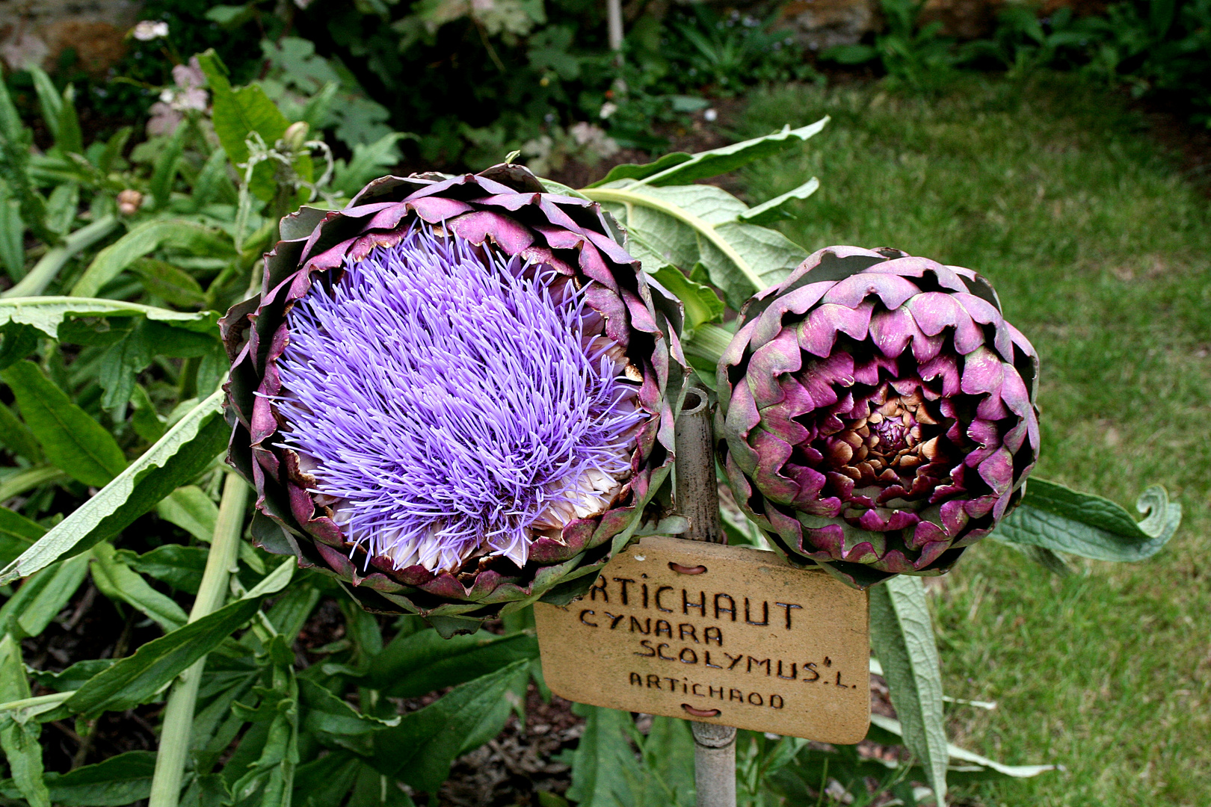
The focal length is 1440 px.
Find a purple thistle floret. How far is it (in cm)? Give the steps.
Pixel: (455, 402)
Endpoints: (288, 347), (630, 460)
Size in the image = sqrt((630 - 288)**2 + (460 - 347)**2) = 360 px
True size ~ 10.0 cm
Distance = focal length * true size / size in the image = 1440 * 10.0 / 360 = 40.0 cm
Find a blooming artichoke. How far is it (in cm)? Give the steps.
Pixel: (454, 394)
Endpoints: (236, 467), (679, 314)
Size in the image = sqrt((679 - 236)**2 + (467 - 314)**2) = 469 px
True size ~ 13.0 cm
Distance = focal length * true size / size in the image = 1440 * 13.0 / 469 = 39.9 cm
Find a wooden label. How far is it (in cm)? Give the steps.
Pixel: (716, 641)
Endpoints: (534, 617), (869, 660)
Size in the image = sqrt((869 - 534)**2 + (660 - 617)**2) = 338 px
True size ~ 10.1 cm
Distance = focal length * true size / size in the image = 1440 * 10.1 / 338 = 43.0 cm
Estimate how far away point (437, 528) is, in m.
0.394
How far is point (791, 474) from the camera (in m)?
0.382
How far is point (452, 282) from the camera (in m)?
0.408
